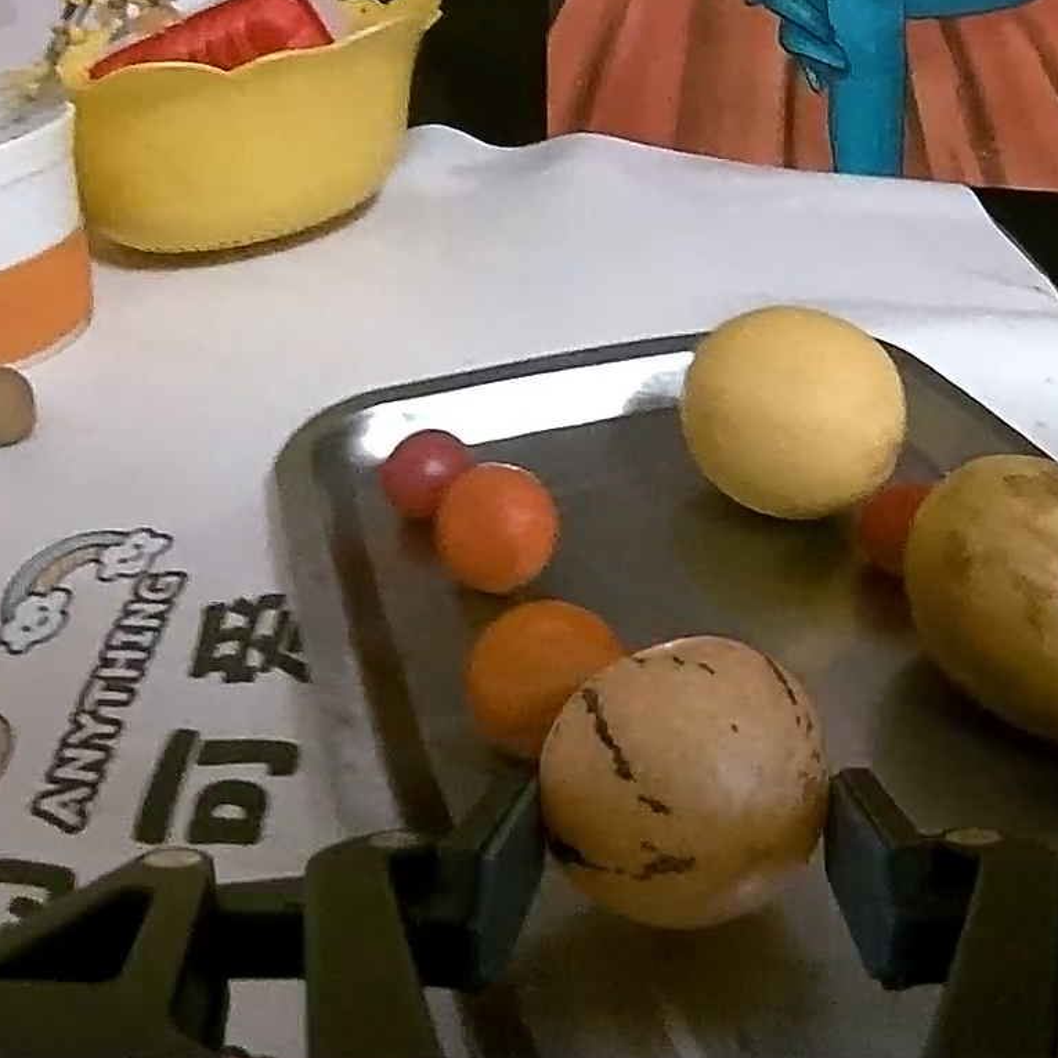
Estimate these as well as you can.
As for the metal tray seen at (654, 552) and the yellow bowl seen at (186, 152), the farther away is the yellow bowl.
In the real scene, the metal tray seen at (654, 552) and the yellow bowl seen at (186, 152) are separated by 27.6 centimeters, point to point.
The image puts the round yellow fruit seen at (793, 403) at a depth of 24.9 centimeters.
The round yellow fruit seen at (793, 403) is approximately 5.7 centimeters in width.
